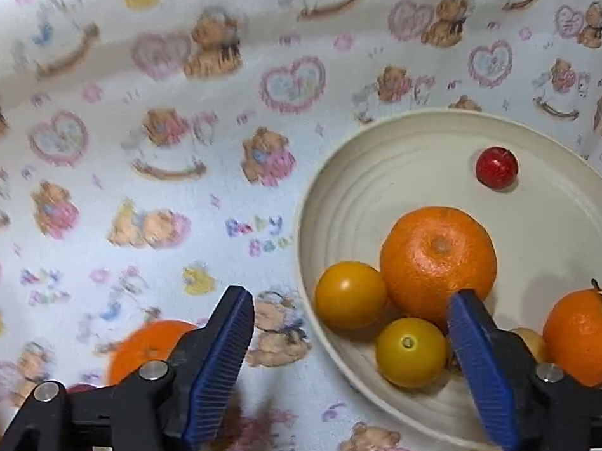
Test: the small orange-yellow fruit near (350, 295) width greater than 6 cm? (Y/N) N.
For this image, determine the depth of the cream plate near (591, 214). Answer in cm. About 20.6 cm from the camera.
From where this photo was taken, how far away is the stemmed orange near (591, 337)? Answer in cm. Around 12.9 cm.
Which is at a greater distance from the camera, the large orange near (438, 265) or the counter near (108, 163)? Farther: the counter
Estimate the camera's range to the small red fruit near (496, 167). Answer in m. 0.215 m or so.
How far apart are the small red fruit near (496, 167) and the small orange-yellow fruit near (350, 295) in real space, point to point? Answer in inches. Around 4.9 in, point to point.
